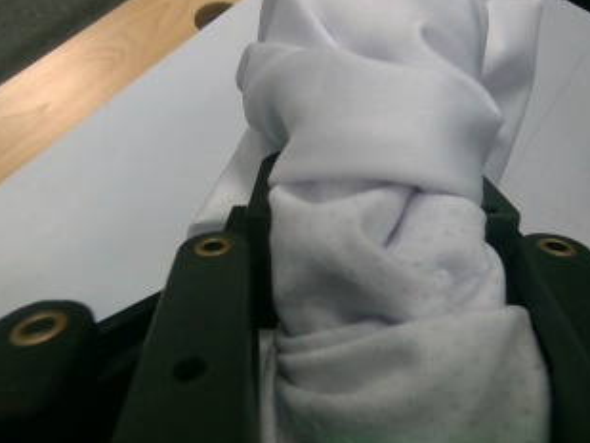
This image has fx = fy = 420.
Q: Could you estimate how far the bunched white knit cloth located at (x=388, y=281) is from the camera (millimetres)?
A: About 66 mm.
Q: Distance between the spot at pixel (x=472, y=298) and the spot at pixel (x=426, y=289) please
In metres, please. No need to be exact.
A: About 0.01 m.
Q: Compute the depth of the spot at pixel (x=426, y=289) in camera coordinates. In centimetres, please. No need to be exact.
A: About 7 cm.
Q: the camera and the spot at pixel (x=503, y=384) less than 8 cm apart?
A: Yes.
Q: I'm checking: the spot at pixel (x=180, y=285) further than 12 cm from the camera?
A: No.
